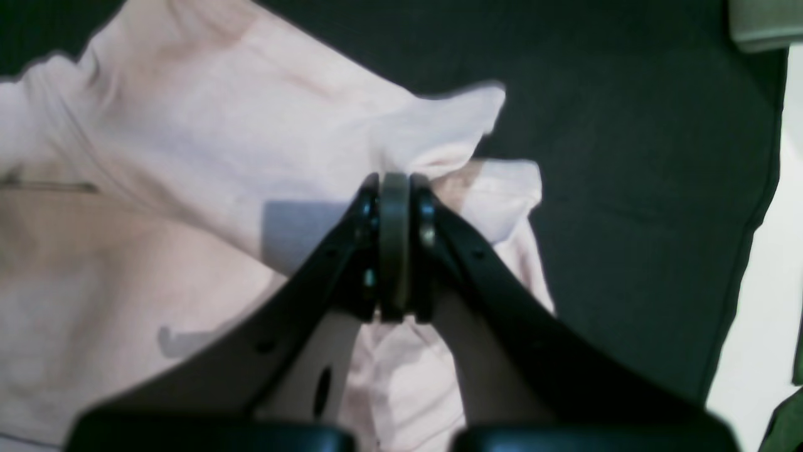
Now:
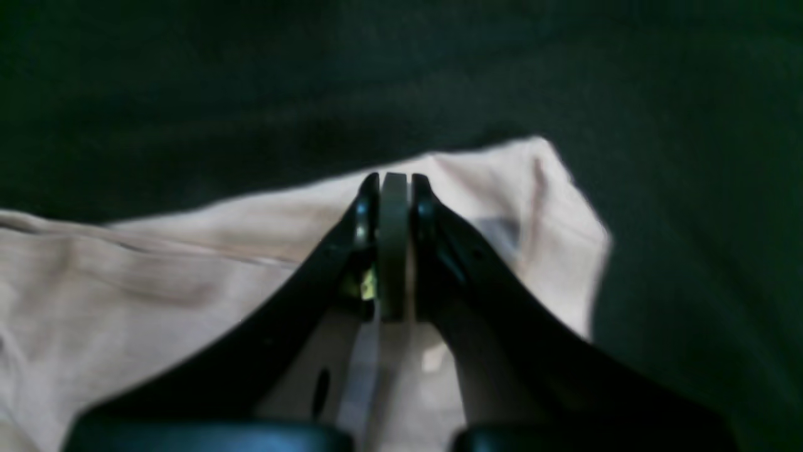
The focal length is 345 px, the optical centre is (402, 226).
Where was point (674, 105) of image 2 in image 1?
[598, 258]
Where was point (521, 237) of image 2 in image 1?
hidden
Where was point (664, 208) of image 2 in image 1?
[580, 313]
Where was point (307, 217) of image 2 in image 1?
hidden
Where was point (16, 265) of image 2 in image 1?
[135, 275]
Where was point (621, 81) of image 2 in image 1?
[578, 239]
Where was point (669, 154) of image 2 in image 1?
[589, 284]
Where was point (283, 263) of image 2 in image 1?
hidden
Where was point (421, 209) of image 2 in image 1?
on the gripper
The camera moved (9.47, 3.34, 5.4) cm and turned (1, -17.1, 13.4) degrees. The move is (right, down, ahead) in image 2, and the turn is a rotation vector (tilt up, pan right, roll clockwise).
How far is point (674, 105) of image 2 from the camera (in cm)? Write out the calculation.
Match in image 1: (598, 258)
Lens distortion: small
With the camera's turn undone = (598, 258) rotated by (-1, 17.1, -13.4) degrees = (771, 200)
Shift in x = 771 - 674 = 97 px
Pixels from centre = 771 - 402 = 369 px
Depth = (focal length * move right - pixels from centre * move ahead) / shift = (345 * 9.47 - 369 * 5.4) / 97 = (3267.15 - 1992.6) / 97 = 1274.55 / 97 = 13.1 cm
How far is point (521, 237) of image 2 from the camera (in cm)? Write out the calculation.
Match in image 1: hidden, so can't triangulate
Depth by eye: about 13.3 cm
